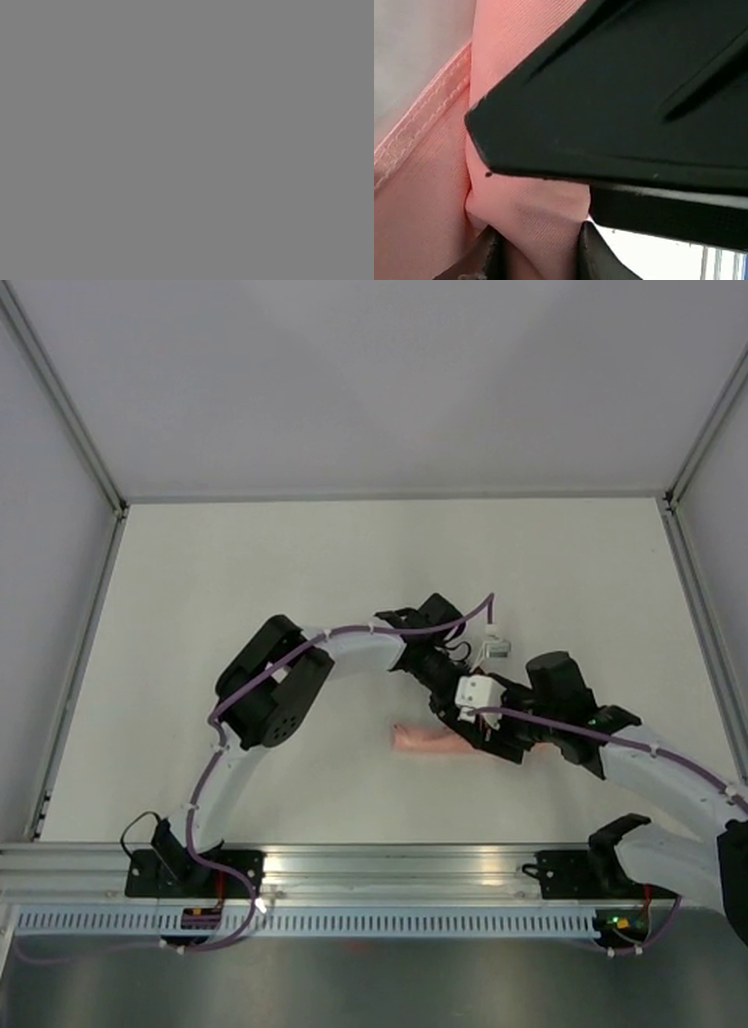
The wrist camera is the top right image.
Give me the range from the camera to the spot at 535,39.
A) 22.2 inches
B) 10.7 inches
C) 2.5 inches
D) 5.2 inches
D

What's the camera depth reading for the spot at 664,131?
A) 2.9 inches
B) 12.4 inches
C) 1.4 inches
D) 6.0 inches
A

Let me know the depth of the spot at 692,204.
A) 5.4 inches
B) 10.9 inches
A

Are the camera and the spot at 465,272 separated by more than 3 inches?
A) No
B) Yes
B

